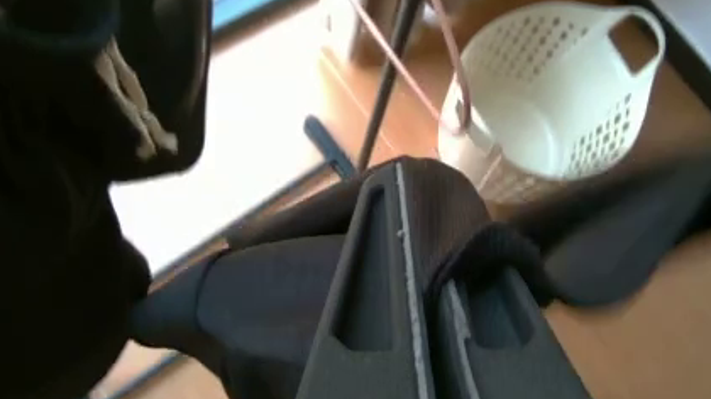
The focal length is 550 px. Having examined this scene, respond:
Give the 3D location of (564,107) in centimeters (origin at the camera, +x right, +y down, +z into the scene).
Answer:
(48.1, -21.2, 125.3)

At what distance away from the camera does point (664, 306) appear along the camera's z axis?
126.6cm

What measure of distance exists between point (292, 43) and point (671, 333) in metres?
1.160

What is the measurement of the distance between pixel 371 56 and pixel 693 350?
1047 millimetres

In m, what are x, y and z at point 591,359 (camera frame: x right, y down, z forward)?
(0.534, 0.362, 1.217)

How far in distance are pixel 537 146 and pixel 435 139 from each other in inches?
9.44

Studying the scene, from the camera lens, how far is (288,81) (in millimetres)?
1383

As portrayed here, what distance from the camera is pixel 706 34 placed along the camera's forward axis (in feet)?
4.428

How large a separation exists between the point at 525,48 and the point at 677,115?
21.46 inches

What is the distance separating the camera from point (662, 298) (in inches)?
50.10

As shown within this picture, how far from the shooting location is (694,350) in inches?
48.56

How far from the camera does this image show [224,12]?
54.43 inches

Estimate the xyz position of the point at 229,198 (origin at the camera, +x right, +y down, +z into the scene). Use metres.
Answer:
(-0.288, -0.002, 1.273)

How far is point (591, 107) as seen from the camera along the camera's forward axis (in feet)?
3.940

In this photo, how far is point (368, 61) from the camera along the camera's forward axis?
141.5 cm

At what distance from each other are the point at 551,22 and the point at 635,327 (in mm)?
717

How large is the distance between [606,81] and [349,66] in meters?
0.610

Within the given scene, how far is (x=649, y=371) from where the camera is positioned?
121.4 centimetres
